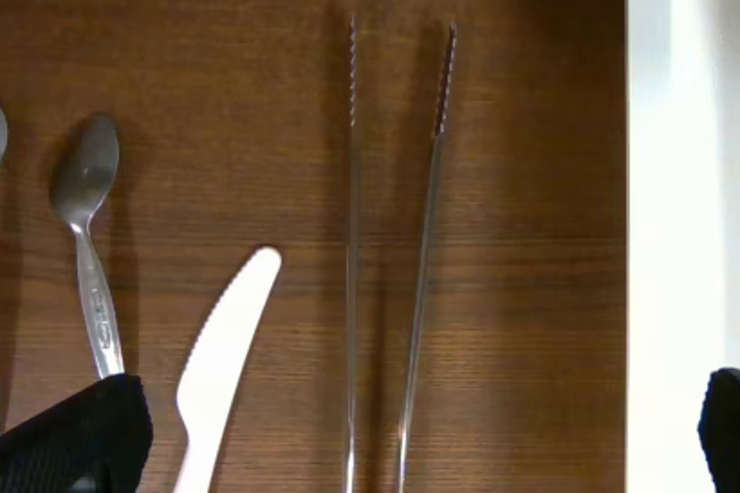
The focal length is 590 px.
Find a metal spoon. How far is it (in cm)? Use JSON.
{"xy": [85, 176], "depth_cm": 23.4}
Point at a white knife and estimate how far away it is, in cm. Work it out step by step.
Location: (213, 369)
Opposite edges: (183, 372), (234, 388)
Apparent size = √((234 - 183)² + (388 - 372)²) = 53 px
Physical size ≈ 2.2 cm
Distance from the camera = focal length · physical size / apparent size = 590 · 2.2 / 53 = 24.5 cm
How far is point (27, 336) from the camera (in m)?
0.232
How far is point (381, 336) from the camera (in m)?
0.245
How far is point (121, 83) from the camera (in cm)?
23.7
